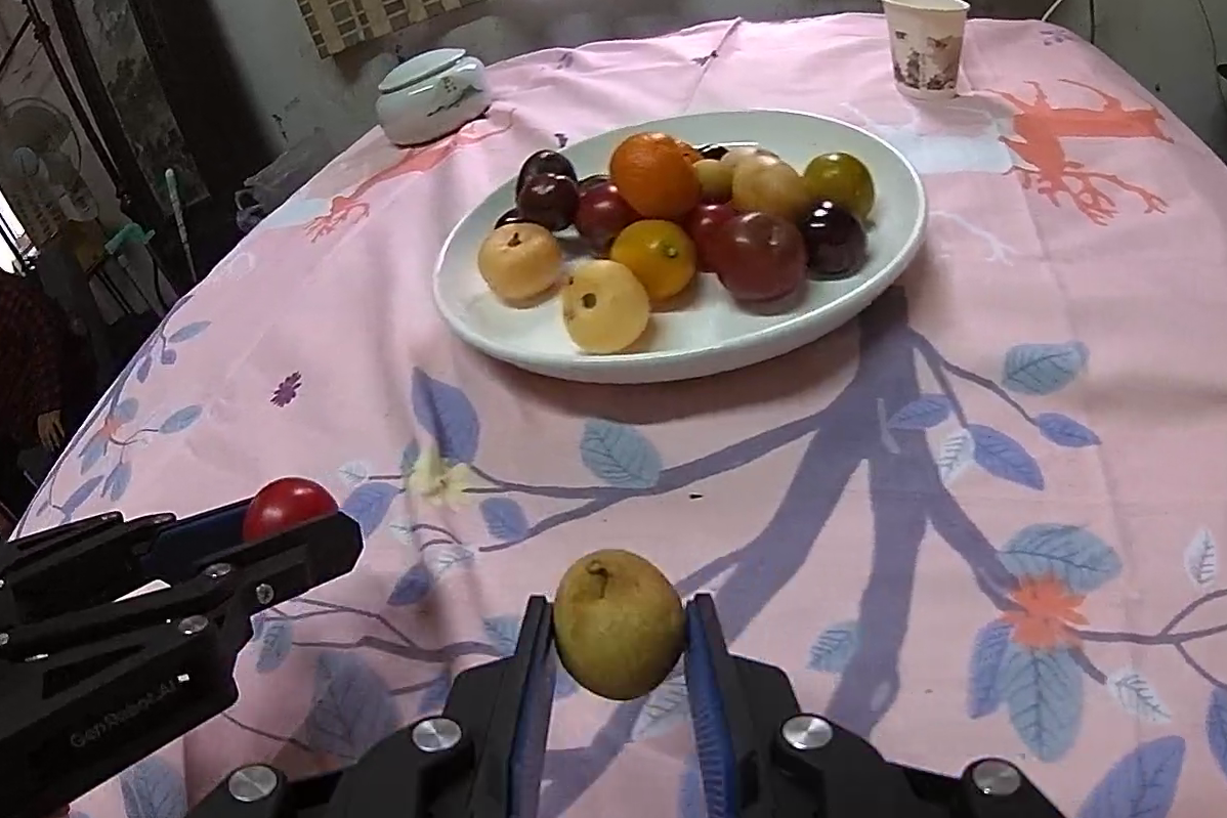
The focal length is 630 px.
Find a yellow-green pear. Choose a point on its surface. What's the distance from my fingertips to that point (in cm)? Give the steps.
Where the fingertips would meet: pixel (629, 629), depth ~ 12.9 cm
Yellow-green pear: pixel (620, 638), depth ~ 10.6 cm
Forward = object depth - fingertip depth = 10.6 - 12.9 = -2.3 cm
Right of the fingertips ~ -0.2 cm
Down from the fingertips ~ -0.5 cm
Straight-line distance = sqrt(forward**2 + right**2 + down**2) = sqrt((-2.3)**2 + (-0.2)**2 + (-0.5)**2) = 2.4 cm
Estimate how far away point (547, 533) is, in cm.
22.6
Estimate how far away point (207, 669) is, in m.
0.100
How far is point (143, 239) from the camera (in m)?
1.387
